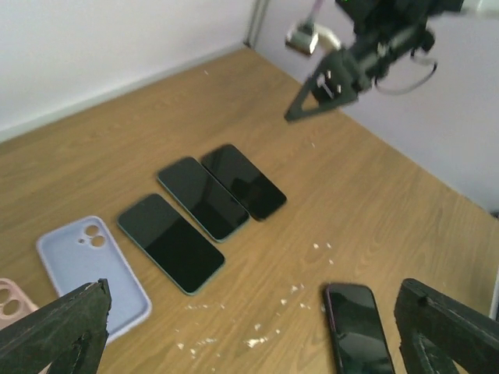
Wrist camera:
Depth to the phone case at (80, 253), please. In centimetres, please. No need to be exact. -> 37 cm
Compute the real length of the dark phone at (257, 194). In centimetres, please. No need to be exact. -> 14 cm
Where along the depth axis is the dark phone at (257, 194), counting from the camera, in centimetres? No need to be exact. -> 49 cm
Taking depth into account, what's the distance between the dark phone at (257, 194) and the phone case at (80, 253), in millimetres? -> 258 mm
